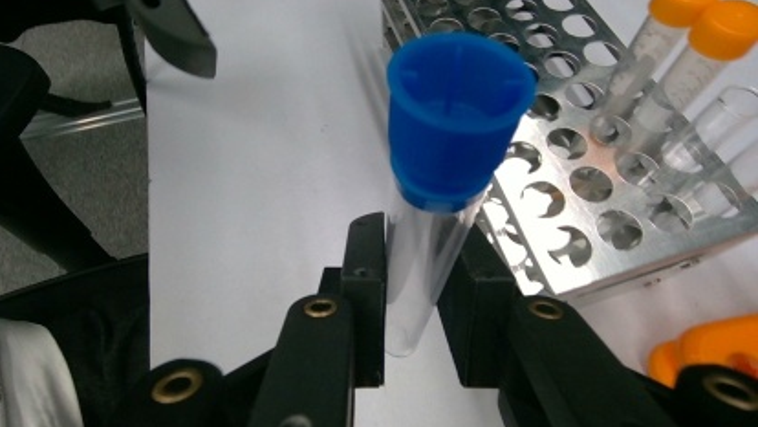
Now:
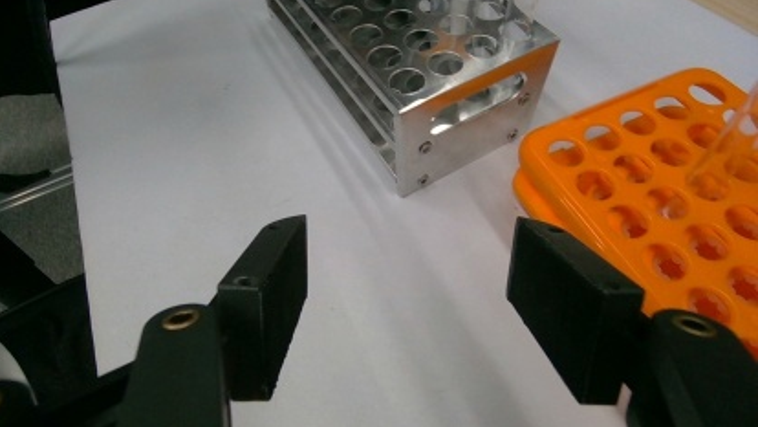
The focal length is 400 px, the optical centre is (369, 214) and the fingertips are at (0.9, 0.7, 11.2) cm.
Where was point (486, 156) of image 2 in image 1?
[613, 298]
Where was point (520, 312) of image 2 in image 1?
out of view
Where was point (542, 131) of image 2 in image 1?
[721, 328]
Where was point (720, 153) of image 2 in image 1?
out of view
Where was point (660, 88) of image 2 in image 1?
out of view
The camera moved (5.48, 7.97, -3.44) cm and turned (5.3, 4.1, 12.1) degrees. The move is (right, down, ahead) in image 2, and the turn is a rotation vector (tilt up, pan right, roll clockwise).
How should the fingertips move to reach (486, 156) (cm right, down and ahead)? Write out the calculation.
In image 1: (613, 298)
Lens distortion: small
With the camera's turn undone = (613, 298) rotated by (-5.3, -4.1, -12.1) degrees = (595, 283)
Disparity in y = 283 - 156 = 127 px
Pixels from centre = 283 - 214 = 69 px
Depth = (focal length × move down - pixels from centre × move ahead) / disparity = (400 × 7.97 - 69 × (-3.44)) / 127 = (3188 - (-237.36)) / 127 = 3425.36 / 127 = 27.0 cm
Right of the camera = (x - centre x) × depth / focal length = (486 - 369) × 27.0 / 400 = 7.9 cm
Down from the camera = (y - centre y) × depth / focal length = (156 - 214) × 27.0 / 400 = -3.9 cm
Offset = (right, down, depth) - fingertips = (7.9, -3.9, 27.0) - (0.9, 0.7, 11.2) = (7.0, -4.6, 15.8) cm
Between the fingers? no
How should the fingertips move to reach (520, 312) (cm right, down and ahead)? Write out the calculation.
In image 1: out of view, so can't triangulate
Estimated depth ≈ 10.0 cm
Right of the camera = (x - centre x) × depth / focal length = (520 - 369) × 10.0 / 400 = 3.8 cm
Down from the camera = (y - centre y) × depth / focal length = (312 - 214) × 10.0 / 400 = 2.5 cm
Offset = (right, down, depth) - fingertips = (3.8, 2.5, 10.0) - (0.9, 0.7, 11.2) = (2.9, 1.8, -1.2) cm
Between the fingers? maybe
